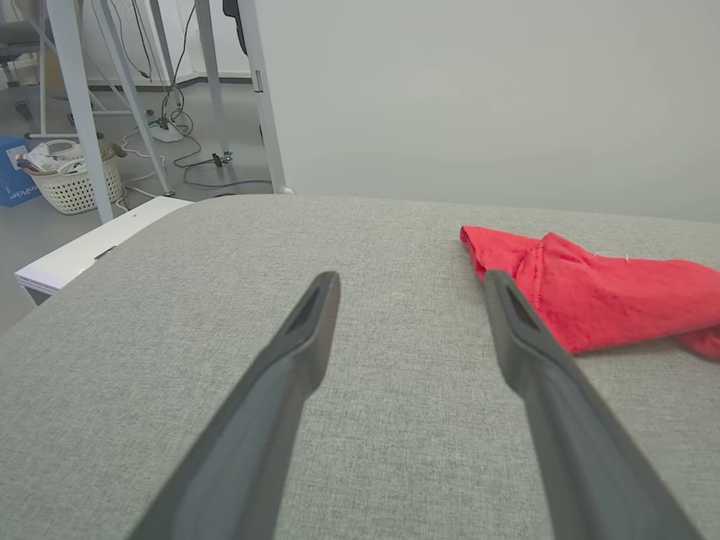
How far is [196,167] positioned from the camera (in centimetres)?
155.3

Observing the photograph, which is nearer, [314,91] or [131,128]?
[314,91]

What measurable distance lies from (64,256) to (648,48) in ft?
3.34

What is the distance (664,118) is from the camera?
48.0cm

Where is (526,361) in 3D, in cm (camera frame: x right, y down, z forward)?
(3.5, 2.0, 7.5)

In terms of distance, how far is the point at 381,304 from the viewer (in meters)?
0.27

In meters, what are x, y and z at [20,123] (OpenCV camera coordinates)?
(-1.858, -0.804, 2.069)

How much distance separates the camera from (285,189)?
74.4cm

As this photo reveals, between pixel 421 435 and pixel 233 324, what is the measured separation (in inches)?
5.98

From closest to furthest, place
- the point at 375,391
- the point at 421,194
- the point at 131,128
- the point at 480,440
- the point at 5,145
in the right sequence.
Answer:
the point at 480,440 → the point at 375,391 → the point at 421,194 → the point at 5,145 → the point at 131,128

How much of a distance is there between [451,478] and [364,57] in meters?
0.58

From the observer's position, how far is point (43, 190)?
1.20m

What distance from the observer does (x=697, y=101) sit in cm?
45.4

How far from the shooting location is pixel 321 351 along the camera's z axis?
0.280 feet

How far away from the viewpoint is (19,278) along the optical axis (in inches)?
27.25

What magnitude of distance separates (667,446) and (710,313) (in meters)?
0.09

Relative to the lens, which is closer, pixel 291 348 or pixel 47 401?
pixel 291 348

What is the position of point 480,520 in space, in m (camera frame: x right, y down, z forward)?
(0.054, 0.113, 0.160)

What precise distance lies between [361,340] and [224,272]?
14.4 centimetres

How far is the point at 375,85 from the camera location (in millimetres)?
576

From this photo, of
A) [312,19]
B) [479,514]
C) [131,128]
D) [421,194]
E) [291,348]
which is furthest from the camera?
[131,128]

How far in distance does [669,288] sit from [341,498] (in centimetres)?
23.0

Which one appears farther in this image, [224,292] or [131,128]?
[131,128]
